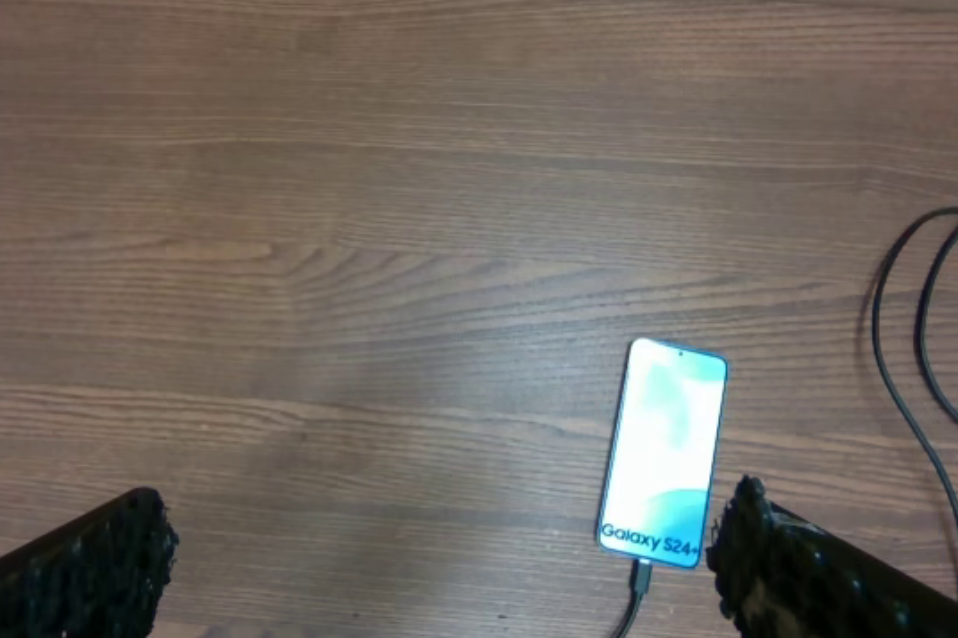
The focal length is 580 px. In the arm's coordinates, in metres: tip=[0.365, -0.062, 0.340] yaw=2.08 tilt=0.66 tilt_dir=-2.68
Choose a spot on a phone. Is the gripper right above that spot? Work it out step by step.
Phone: pixel (660, 467)
Going straight down, the gripper lands at: (434, 457)
Error right in the image: about 0.166 m
Error up in the image: about -0.006 m
Image right, in the arm's axes = (cos(yaw), sin(yaw)) = (cos(2.08), sin(2.08)) = (-0.487, 0.873)
Image up, in the arm's axes = (-sin(yaw), cos(yaw)) = (-0.873, -0.487)
Move = error right * image right + error up * image up = 0.166 * (-0.487, 0.873) + (-0.006) * (-0.873, -0.487) = (-0.076, 0.148) m
New position = tip + move = (0.365, -0.062) + (-0.076, 0.148) = (0.289, 0.086) m
Distance to move = sqrt((-0.076)^2 + 0.148^2) = 0.166 m
Lined up (within 0.02 m)? 0.166 >= 0.02, so no
